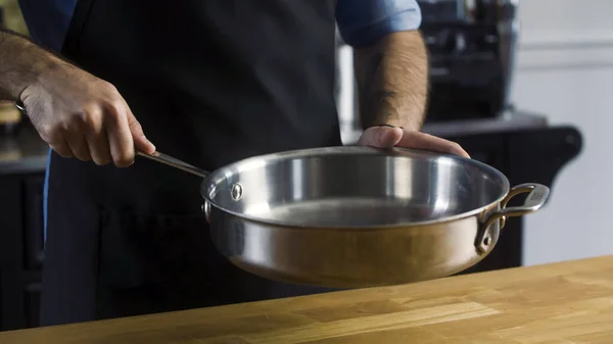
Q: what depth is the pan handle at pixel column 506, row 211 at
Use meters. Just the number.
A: 1.24
